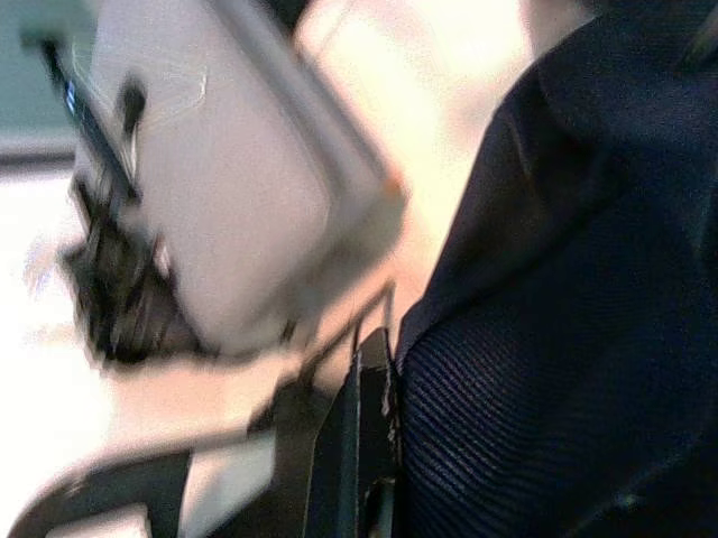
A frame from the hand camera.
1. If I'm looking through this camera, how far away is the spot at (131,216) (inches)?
It's roughly 30.4 inches from the lens.
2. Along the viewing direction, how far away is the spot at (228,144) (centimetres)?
58.9 centimetres from the camera.
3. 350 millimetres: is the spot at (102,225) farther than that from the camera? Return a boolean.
true
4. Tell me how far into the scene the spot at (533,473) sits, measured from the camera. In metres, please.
The depth is 0.066 metres.
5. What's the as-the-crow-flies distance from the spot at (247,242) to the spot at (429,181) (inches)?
Estimated: 13.4 inches.
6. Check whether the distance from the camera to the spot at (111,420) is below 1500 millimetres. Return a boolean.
true
